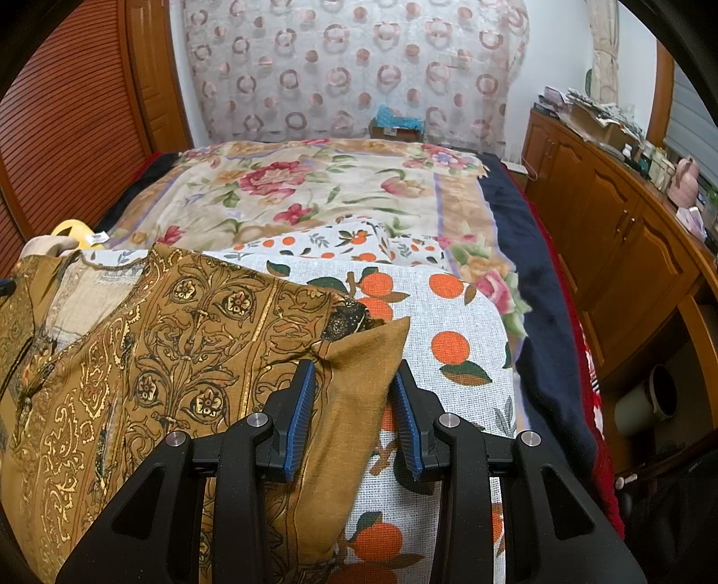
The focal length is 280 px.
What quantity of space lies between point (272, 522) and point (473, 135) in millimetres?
1953

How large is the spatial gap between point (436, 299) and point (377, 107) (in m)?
1.787

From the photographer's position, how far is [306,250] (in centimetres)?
43.5

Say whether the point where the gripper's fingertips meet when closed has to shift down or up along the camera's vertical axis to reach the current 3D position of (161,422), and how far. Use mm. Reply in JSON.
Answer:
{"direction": "down", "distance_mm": 25}

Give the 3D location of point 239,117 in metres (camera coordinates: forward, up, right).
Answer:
(1.564, 1.303, -0.808)

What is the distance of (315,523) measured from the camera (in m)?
0.082

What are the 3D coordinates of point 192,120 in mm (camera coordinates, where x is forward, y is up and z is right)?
(1567, 1384, -1240)

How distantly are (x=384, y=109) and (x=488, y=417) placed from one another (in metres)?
1.840

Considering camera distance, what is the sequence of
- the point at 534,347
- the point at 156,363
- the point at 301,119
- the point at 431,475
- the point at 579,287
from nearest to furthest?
1. the point at 431,475
2. the point at 156,363
3. the point at 534,347
4. the point at 579,287
5. the point at 301,119

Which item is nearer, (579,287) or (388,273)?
(388,273)

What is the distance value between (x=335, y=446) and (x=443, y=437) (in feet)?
0.158

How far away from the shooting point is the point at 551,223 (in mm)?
1218

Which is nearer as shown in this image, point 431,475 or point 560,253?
point 431,475

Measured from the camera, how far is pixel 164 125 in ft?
4.336

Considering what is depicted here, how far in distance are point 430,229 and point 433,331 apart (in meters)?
0.552

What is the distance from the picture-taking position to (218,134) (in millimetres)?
1676

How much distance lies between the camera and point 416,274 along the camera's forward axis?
0.170 metres

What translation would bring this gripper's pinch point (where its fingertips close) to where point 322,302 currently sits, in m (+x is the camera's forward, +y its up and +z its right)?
(0.019, 0.034, -0.016)

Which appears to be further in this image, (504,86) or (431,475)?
(504,86)

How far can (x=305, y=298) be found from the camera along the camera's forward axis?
0.151m

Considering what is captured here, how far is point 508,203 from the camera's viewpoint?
729mm

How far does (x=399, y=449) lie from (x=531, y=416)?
37.4cm

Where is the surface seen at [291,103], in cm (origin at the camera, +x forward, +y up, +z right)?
(148.6, 129.2, -39.7)

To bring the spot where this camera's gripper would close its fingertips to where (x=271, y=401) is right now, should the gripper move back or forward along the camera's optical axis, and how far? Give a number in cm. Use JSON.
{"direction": "back", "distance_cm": 4.2}

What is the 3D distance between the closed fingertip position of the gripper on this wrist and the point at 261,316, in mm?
58

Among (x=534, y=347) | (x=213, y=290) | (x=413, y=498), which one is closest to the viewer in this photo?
(x=413, y=498)

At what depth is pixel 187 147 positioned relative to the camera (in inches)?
65.09
